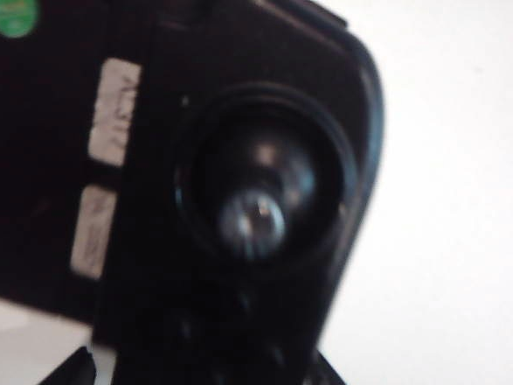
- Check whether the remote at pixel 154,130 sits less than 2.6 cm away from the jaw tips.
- No
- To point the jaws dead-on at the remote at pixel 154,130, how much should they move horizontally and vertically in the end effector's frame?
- Left by 0.7 cm, up by 5.5 cm
